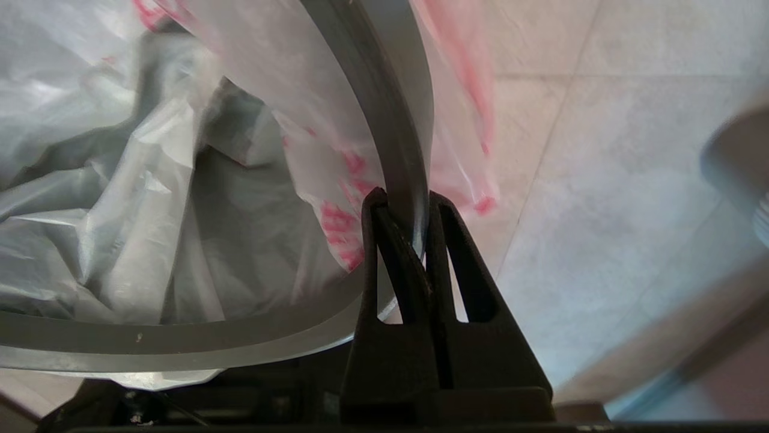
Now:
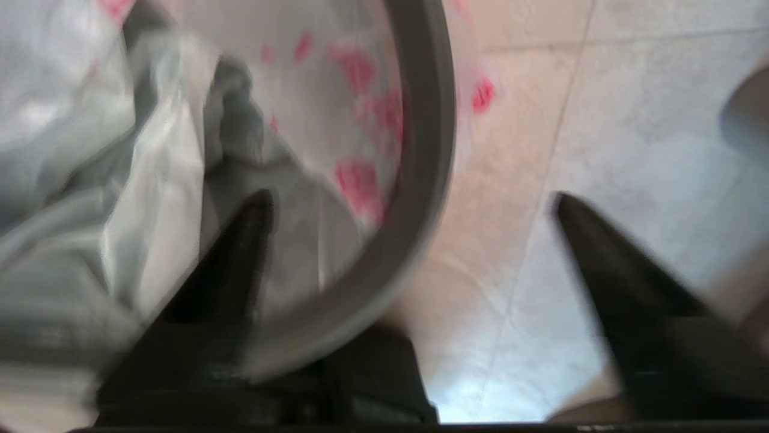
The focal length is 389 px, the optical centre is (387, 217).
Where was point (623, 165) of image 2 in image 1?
[605, 191]
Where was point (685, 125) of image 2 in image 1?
[667, 160]
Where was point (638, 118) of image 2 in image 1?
[622, 150]
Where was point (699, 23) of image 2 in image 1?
[686, 67]
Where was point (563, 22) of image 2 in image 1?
[555, 55]
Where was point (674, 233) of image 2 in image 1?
[650, 257]
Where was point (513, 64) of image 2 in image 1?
[504, 90]
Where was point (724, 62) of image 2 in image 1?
[708, 105]
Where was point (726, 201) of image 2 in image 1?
[701, 233]
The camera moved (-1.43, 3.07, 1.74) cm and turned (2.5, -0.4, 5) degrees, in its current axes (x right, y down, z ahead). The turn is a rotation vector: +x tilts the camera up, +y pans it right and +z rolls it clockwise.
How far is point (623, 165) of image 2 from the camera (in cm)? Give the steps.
Match in image 1: (605, 191)
Lens distortion: small
With the camera's turn undone = (605, 191) rotated by (-2.5, 0.4, -5) degrees = (606, 189)
Shift in y = 189 − 165 = 24 px
Pixels from centre = 189 − 217 = -28 px
Depth = (focal length × move down − pixels from centre × move ahead) ÷ shift = (389 × 3.07 − (-28) × 1.74) ÷ 24 = (1194.23 − (-48.72)) ÷ 24 = 1242.95 ÷ 24 = 51.8 cm
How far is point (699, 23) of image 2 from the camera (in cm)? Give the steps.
Match in image 1: (686, 67)
Lens distortion: small
With the camera's turn undone = (686, 67) rotated by (-2.5, 0.4, -5) degrees = (672, 60)
Shift in y = 60 − 23 = 37 px
Pixels from centre = 60 − 217 = -157 px
Depth = (focal length × move down − pixels from centre × move ahead) ÷ shift = (389 × 3.07 − (-157) × 1.74) ÷ 37 = (1194.23 − (-273.18)) ÷ 37 = 1467.41 ÷ 37 = 39.7 cm
